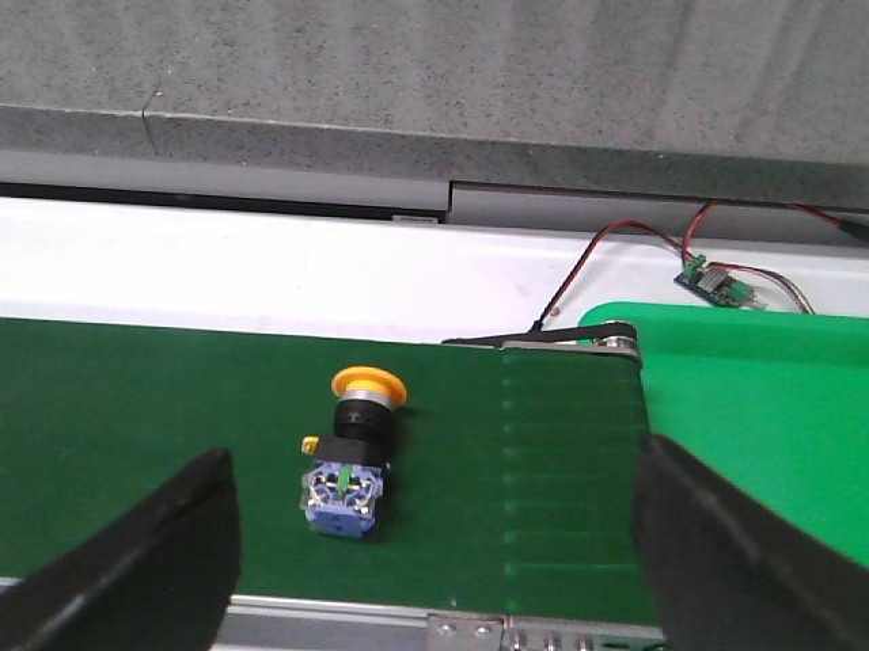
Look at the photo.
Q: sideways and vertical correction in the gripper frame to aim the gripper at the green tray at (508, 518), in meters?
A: Right by 0.033 meters; down by 0.132 meters
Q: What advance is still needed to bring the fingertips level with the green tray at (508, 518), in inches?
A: 6.4 inches
